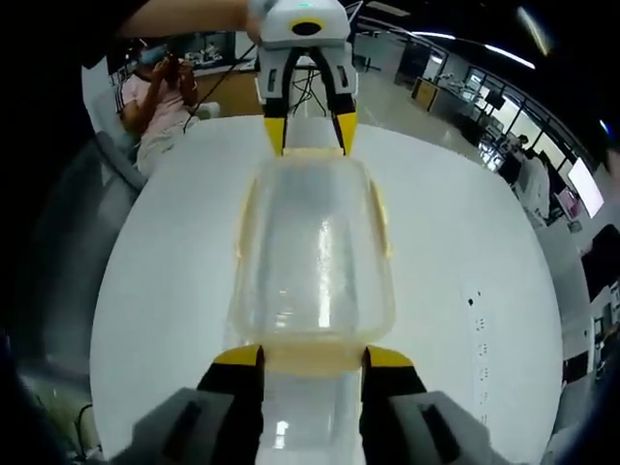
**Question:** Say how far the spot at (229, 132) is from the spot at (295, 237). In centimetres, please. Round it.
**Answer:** 38

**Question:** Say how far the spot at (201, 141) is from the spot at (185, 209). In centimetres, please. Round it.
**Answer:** 22

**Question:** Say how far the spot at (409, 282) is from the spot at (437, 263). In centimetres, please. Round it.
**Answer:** 7

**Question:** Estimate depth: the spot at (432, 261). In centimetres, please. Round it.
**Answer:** 28

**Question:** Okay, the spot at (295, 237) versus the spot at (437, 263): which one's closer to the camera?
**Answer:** spot at (295, 237)

